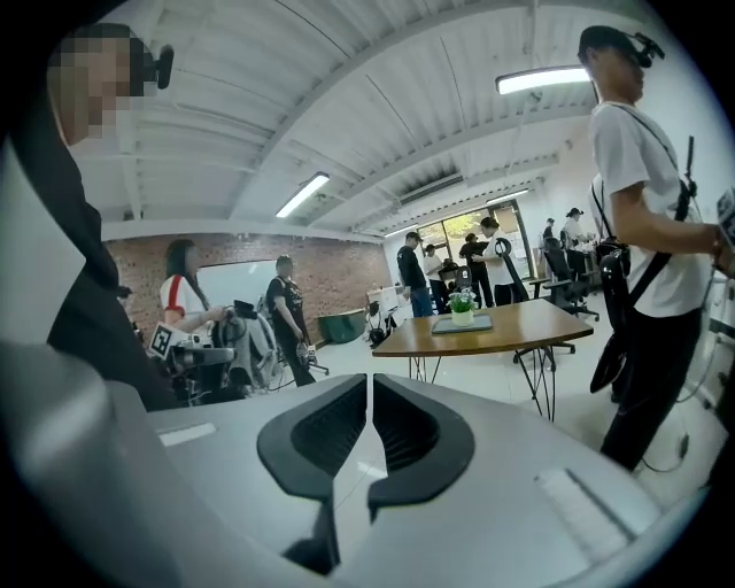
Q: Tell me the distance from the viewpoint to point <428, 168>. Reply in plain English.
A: It's about 2.80 meters away.
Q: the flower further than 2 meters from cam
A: no
